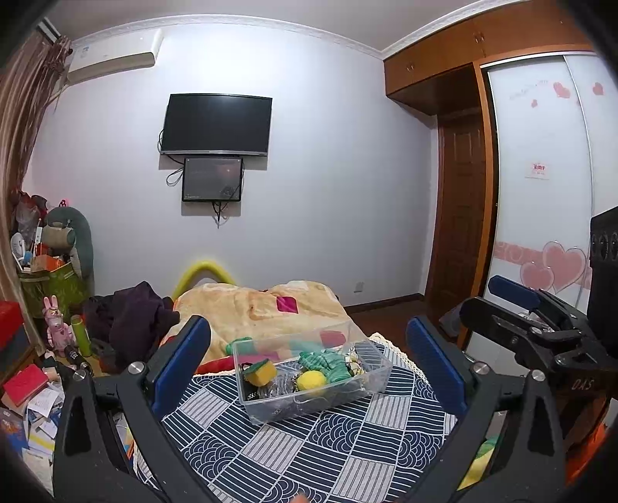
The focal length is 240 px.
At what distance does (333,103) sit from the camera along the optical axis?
1641 mm

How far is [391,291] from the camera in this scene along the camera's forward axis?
228.4 centimetres

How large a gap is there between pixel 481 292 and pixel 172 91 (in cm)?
242.4

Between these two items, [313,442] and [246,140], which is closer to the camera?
[313,442]

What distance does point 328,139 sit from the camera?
169.2 cm

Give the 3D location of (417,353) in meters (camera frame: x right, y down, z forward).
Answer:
(0.053, 0.051, 0.101)

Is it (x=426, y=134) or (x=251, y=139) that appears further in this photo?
(x=426, y=134)

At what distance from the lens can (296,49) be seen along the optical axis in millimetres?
1416

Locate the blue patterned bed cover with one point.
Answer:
(293, 456)

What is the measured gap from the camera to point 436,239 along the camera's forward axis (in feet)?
7.281

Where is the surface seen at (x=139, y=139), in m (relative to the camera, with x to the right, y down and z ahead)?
(-1.146, -0.744, 1.168)

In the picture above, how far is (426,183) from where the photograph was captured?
7.162 ft

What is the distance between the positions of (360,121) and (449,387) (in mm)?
2076

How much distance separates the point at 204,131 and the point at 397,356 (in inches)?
61.23

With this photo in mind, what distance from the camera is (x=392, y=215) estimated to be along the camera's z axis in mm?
2075

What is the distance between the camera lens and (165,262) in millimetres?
1420

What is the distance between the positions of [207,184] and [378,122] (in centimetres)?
152.5
